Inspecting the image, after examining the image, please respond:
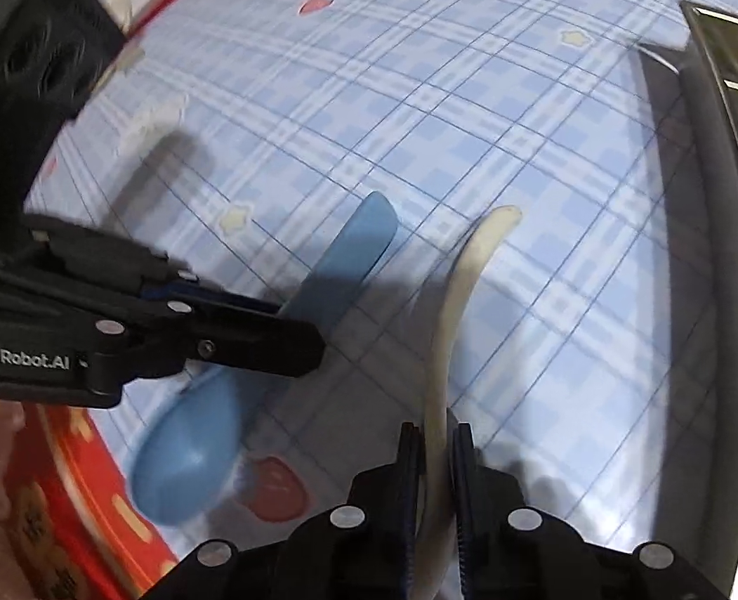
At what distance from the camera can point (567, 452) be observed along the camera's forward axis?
0.12m

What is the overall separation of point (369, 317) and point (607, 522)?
0.348 ft

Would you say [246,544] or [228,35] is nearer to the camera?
[246,544]

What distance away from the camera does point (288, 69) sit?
22.4cm

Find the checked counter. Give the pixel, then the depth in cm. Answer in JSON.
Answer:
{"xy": [506, 89], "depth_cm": 17.2}

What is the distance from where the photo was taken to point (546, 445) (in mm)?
119

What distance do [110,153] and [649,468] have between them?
0.36 meters

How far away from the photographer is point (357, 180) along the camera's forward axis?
0.18 meters

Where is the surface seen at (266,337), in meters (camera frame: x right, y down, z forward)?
(-0.030, 0.011, 0.125)

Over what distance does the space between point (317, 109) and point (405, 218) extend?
0.280 feet

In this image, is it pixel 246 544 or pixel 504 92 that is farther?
pixel 504 92

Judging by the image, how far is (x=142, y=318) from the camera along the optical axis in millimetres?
85

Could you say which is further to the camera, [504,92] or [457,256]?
[504,92]

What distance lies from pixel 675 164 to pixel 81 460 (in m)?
0.31

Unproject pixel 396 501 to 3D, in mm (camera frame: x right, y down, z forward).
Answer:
(5, 43, 85)

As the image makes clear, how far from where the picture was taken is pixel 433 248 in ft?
0.51

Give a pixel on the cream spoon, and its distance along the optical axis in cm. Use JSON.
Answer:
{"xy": [460, 307], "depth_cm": 13.6}

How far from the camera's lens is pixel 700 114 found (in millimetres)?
123

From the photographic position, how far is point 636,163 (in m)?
0.14
